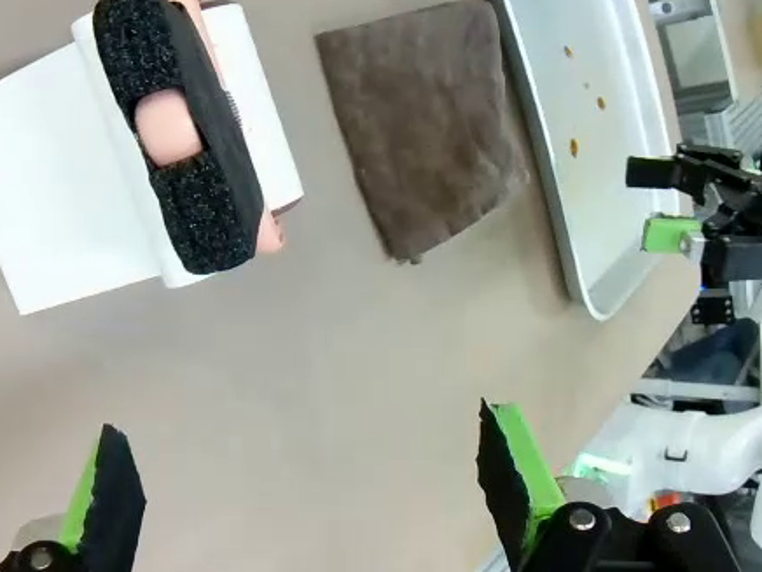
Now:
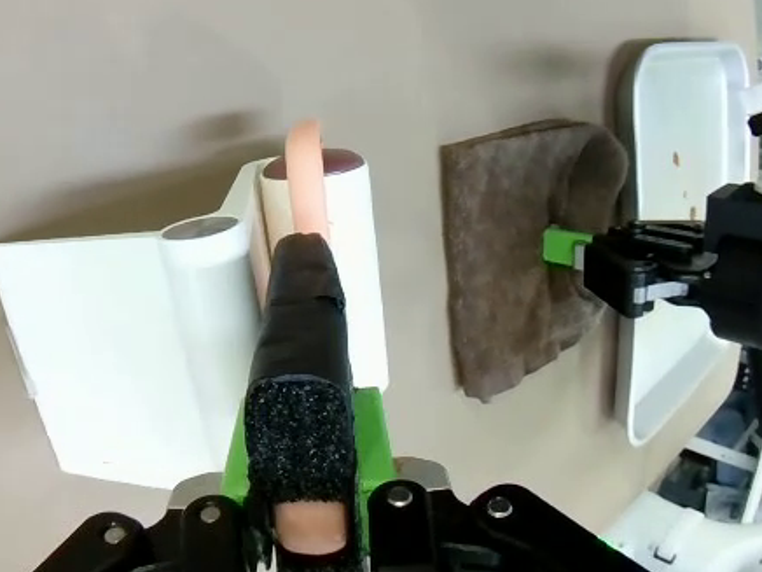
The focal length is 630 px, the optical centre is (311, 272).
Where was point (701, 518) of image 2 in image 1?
[703, 415]
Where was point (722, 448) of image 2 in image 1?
[723, 387]
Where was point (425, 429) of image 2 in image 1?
[367, 290]
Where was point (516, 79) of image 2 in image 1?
out of view
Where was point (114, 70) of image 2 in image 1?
out of view
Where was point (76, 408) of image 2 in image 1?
[25, 236]
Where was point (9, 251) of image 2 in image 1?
out of view
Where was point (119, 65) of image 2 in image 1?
out of view
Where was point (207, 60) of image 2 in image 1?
out of view
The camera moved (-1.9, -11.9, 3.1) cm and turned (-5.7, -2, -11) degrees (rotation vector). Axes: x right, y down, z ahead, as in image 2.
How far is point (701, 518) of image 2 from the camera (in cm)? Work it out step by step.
In image 1: (703, 415)
Lens distortion: too large to triangulate
Depth ≈ 74.2 cm
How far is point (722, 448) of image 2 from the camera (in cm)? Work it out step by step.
In image 1: (723, 387)
Lens distortion: too large to triangulate
Depth ≈ 183.0 cm
